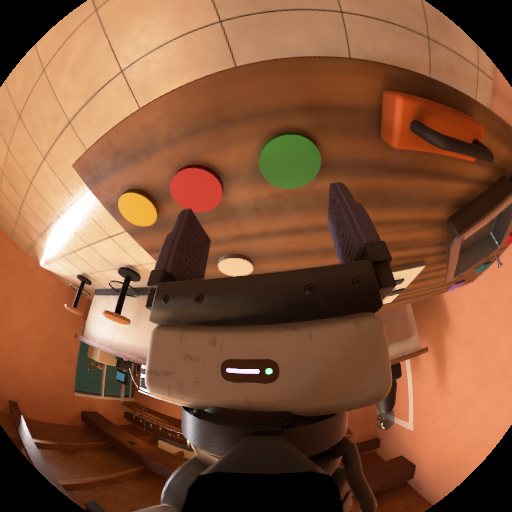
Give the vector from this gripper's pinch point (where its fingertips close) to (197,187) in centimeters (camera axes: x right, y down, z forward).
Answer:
(-6.2, -3.8, 4.0)

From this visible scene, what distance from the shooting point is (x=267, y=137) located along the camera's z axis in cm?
13.4

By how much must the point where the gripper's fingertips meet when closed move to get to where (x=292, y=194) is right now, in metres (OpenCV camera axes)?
(0.034, -0.035, 0.057)

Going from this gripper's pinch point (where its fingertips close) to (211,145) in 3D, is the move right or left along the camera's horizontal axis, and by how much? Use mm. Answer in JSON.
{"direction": "left", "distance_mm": 44}

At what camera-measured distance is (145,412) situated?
2.659 m

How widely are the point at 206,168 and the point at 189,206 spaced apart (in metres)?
0.050

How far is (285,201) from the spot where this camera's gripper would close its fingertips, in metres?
0.076

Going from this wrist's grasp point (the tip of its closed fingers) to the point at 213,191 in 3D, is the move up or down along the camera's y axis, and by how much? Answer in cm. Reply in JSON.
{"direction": "up", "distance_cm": 3.4}

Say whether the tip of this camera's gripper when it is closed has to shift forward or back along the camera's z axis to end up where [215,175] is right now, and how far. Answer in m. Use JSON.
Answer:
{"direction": "forward", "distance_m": 0.033}

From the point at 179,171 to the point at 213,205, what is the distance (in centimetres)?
5.2

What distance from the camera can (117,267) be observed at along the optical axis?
2002 millimetres

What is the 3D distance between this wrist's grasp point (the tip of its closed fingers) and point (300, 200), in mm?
83

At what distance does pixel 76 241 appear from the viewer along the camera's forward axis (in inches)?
60.08

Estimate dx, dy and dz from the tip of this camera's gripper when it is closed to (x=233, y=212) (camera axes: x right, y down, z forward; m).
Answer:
(-0.030, -0.020, 0.079)

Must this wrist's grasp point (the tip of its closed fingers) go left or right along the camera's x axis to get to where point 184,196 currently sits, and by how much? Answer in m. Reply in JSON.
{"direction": "left", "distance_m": 0.079}

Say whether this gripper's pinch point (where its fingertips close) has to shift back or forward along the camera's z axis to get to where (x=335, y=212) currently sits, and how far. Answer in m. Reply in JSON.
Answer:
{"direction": "back", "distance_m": 0.023}

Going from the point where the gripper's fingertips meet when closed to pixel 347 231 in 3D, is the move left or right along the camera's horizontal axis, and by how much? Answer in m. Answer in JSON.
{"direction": "right", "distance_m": 0.043}

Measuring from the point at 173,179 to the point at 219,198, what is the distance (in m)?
0.051

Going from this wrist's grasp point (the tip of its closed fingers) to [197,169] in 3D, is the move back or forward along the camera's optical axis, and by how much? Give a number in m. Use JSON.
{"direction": "forward", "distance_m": 0.023}

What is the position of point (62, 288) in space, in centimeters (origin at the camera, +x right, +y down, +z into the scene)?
(-478.9, 80.4, 270.5)
